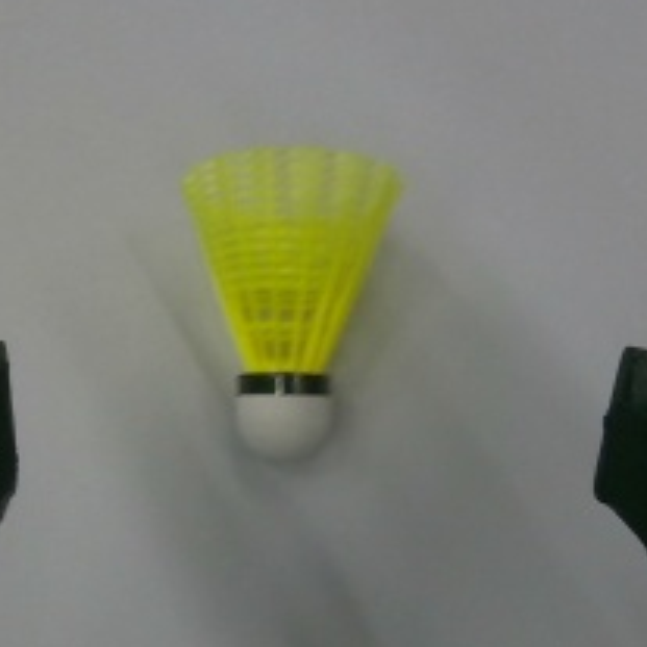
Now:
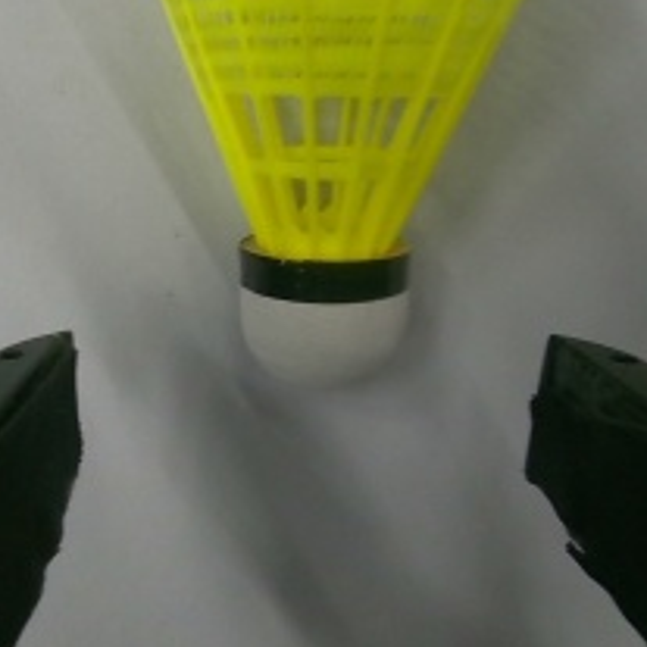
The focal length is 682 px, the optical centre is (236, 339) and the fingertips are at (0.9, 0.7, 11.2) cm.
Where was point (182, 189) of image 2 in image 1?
[201, 358]
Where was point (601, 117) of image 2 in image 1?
[433, 325]
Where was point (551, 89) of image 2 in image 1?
[404, 312]
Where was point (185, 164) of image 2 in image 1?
[204, 344]
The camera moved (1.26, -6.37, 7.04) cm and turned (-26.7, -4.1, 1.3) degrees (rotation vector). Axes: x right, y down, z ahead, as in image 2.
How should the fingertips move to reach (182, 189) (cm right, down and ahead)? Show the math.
Same point in image 1: (201, 358)
Lens distortion: small
Corrected for the turn = (201, 358) rotated by (26.7, 4.1, -1.3) degrees = (246, 20)
Shift in y = 20 - 189 = -169 px
Pixels from centre = 20 - 339 = -319 px
Depth = (focal length * move down - pixels from centre * move ahead) / shift = (682 * (-6.37) - (-319) * 7.04) / (-169) = (-4344.34 - (-2245.76)) / (-169) = -2098.58 / (-169) = 12.4 cm
Right of the camera = (x - centre x) * depth / focal length = (182 - 236) * 12.4 / 682 = -1.0 cm
Down from the camera = (y - centre y) * depth / focal length = (189 - 339) * 12.4 / 682 = -2.7 cm
Offset = (right, down, depth) - fingertips = (-1.0, -2.7, 12.4) - (0.9, 0.7, 11.2) = (-1.9, -3.4, 1.2) cm
Between the fingers? no
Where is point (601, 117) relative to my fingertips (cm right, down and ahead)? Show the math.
Same point in image 1: (433, 325)
Lens distortion: small
Corrected for the turn = (433, 325) rotated by (26.7, 4.1, -1.3) degrees = (514, -33)
Shift in y = -33 - 117 = -150 px
Pixels from centre = -33 - 339 = -372 px
Depth = (focal length * move down - pixels from centre * move ahead) / shift = (682 * (-6.37) - (-372) * 7.04) / (-150) = (-4344.34 - (-2618.88)) / (-150) = -1725.46 / (-150) = 11.5 cm
Right of the camera = (x - centre x) * depth / focal length = (601 - 236) * 11.5 / 682 = 6.2 cm
Down from the camera = (y - centre y) * depth / focal length = (117 - 339) * 11.5 / 682 = -3.7 cm
Offset = (right, down, depth) - fingertips = (6.2, -3.7, 11.5) - (0.9, 0.7, 11.2) = (5.3, -4.4, 0.3) cm
Between the fingers? no
